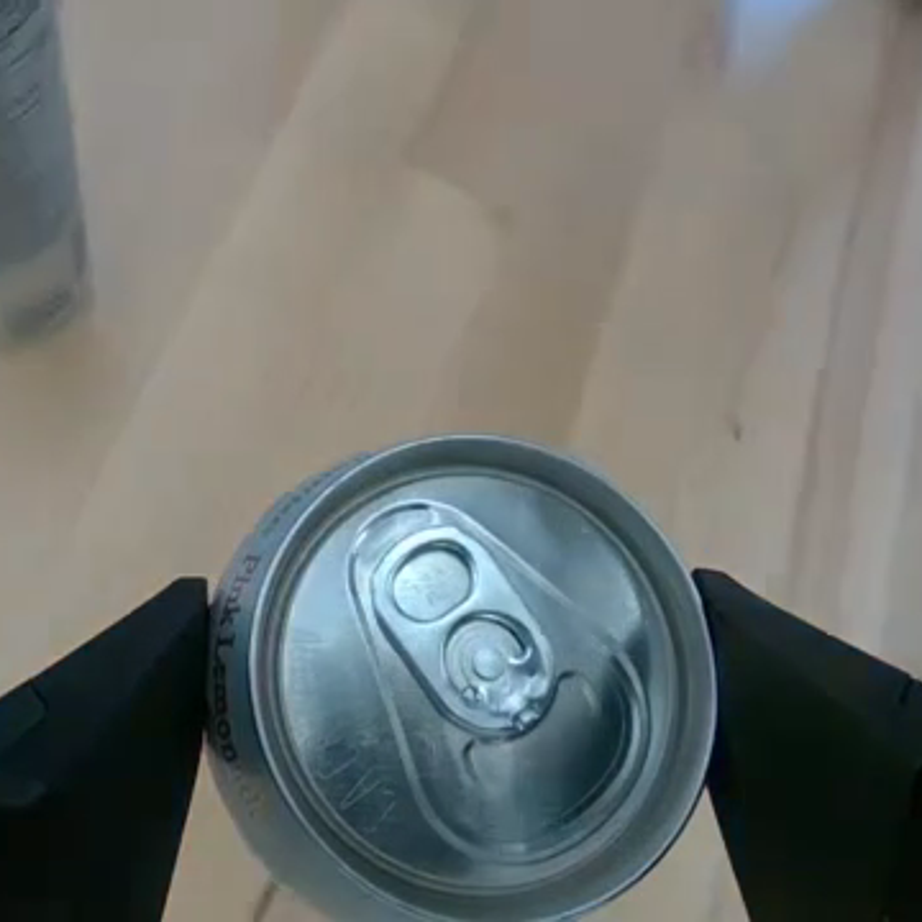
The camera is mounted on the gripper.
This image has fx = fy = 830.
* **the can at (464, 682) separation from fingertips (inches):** 0.7
